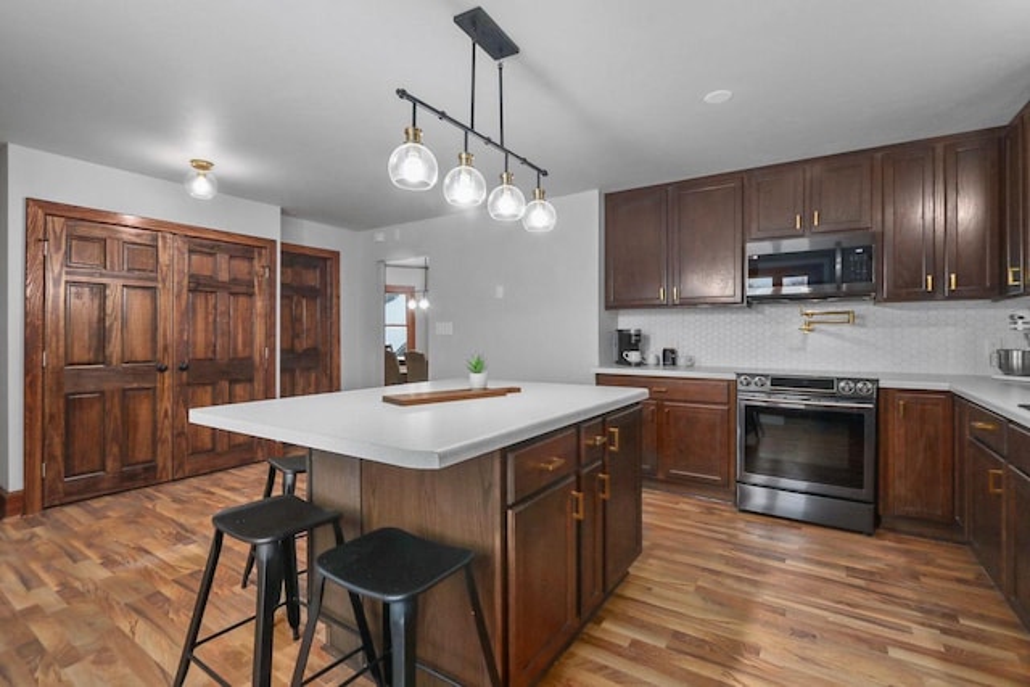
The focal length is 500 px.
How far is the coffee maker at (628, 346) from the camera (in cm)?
423.4
